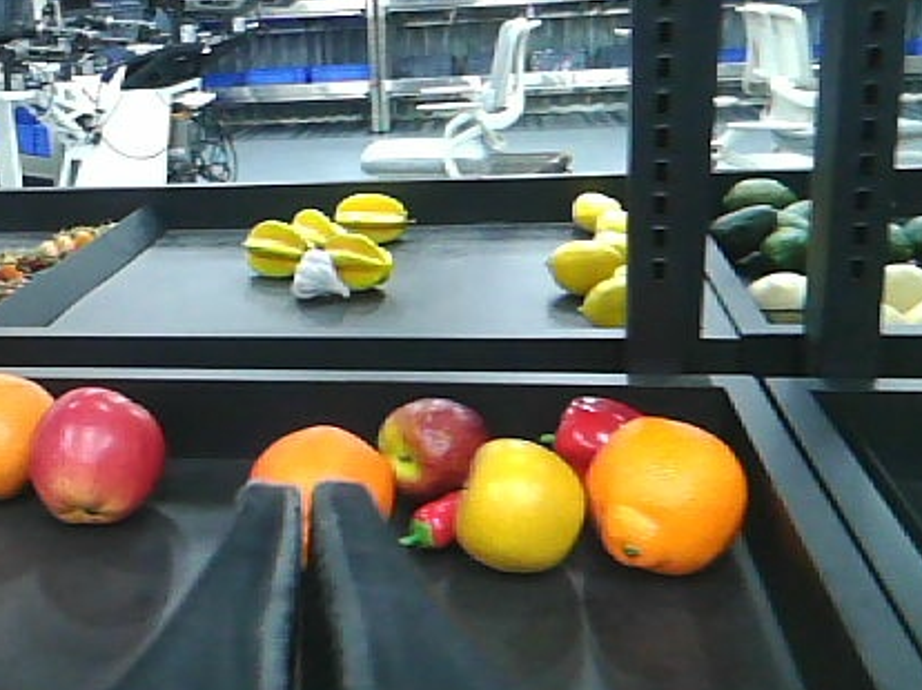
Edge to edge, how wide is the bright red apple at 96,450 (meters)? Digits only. 0.092
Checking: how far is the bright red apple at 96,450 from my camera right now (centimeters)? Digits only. 74.9
